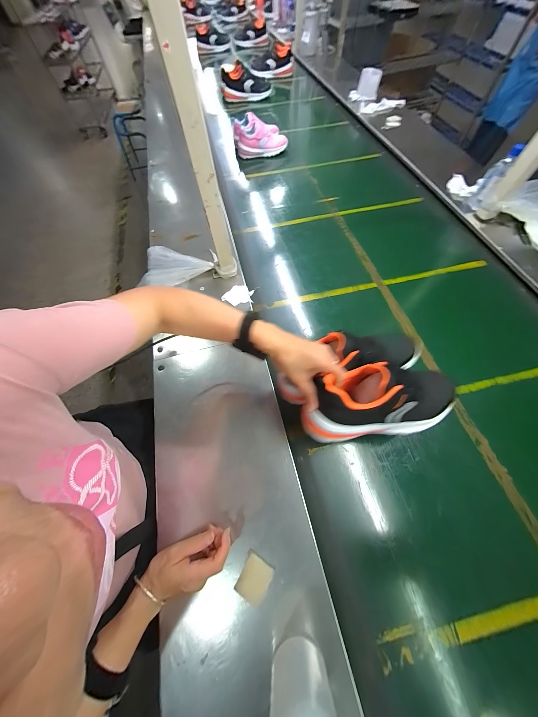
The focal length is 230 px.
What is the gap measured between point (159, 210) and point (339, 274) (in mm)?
1024

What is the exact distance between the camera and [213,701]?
36.7 centimetres

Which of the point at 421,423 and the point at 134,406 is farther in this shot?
the point at 134,406

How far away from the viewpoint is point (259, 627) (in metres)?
0.398

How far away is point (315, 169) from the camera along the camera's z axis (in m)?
1.016

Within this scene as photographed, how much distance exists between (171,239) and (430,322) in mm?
933

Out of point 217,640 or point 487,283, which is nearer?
point 217,640

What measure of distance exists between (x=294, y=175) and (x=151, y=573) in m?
1.347

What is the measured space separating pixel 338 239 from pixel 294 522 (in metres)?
0.834

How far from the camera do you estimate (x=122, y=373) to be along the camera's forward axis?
4.719 ft

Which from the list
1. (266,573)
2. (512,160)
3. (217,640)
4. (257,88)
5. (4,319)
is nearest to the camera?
(4,319)

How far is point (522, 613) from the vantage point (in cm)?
36.4

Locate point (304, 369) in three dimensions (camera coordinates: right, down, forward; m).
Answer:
(0.054, 0.016, 0.345)

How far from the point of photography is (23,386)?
177mm

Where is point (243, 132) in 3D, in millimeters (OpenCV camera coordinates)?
(-119, -1040, 1037)

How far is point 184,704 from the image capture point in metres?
0.388

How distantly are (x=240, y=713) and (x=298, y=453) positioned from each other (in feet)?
1.164

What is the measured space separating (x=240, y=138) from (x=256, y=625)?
163.5 cm

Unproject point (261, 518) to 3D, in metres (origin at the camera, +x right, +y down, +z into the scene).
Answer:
(-0.013, 0.296, 0.418)

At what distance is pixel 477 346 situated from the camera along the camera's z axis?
2.236 ft

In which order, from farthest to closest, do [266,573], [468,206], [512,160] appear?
[468,206] → [512,160] → [266,573]

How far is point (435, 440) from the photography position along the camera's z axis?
1.609ft

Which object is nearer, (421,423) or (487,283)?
(421,423)
